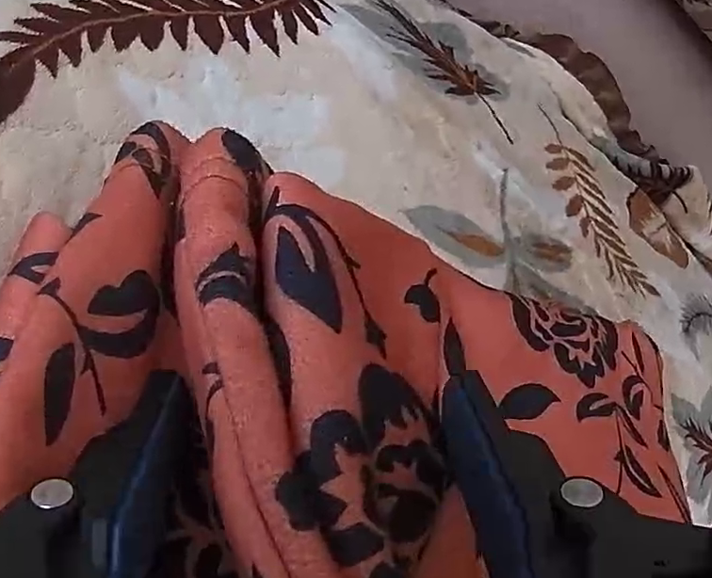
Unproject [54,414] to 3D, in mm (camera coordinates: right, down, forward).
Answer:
(-54, 24, 92)

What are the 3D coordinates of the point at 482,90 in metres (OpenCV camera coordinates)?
(0.093, -0.140, 0.391)

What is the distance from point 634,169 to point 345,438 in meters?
0.557

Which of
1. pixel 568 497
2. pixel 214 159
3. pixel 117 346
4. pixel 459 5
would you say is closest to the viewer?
pixel 568 497

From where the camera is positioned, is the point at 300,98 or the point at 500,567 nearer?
the point at 500,567

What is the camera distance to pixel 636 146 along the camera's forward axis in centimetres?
54.2

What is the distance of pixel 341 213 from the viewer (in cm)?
14.0

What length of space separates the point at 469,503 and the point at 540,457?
0.053ft

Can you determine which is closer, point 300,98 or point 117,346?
point 117,346

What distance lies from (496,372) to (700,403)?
0.348m

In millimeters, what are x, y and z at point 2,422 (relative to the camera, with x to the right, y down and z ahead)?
(-61, 25, 85)

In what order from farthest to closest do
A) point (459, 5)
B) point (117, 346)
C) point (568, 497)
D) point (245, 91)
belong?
1. point (459, 5)
2. point (245, 91)
3. point (117, 346)
4. point (568, 497)

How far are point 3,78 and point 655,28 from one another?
2.041ft

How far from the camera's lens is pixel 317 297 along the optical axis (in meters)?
0.113

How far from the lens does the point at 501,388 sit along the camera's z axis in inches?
6.33

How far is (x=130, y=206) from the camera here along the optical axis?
12.2 cm

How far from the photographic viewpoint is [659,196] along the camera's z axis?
1.863 feet

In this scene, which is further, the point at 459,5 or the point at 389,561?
the point at 459,5

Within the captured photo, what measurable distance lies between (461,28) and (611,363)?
337 millimetres

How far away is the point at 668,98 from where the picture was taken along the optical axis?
0.565m

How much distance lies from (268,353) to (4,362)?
5.2cm

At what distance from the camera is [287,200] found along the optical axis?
129mm

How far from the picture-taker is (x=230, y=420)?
0.307 ft
